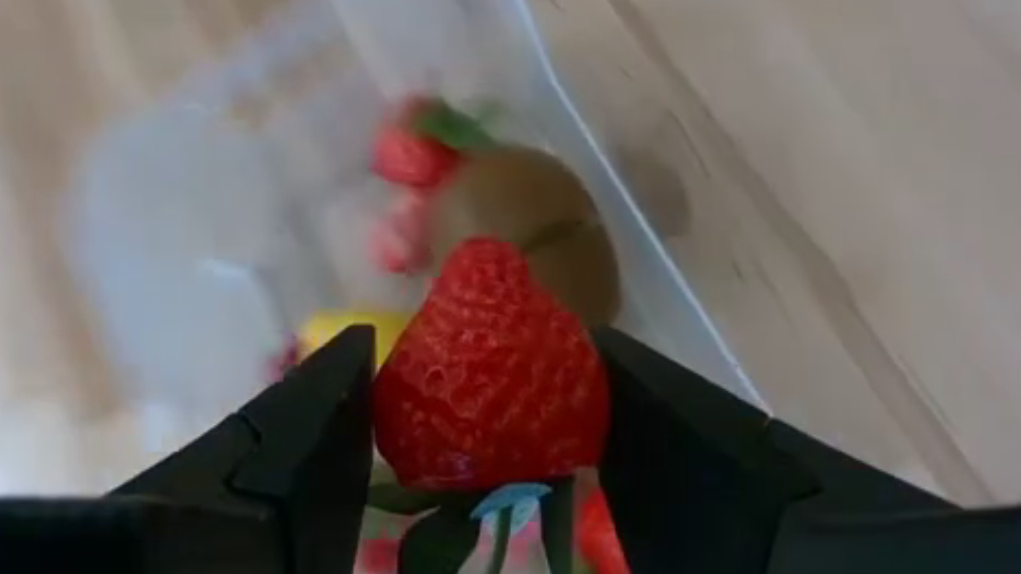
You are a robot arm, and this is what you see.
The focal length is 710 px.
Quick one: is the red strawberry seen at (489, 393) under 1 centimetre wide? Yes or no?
no
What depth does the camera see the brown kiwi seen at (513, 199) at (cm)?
~19.7 centimetres
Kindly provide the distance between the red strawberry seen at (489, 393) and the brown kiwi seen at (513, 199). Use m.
~0.115 metres
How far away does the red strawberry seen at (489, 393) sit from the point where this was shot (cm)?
~8.7 centimetres
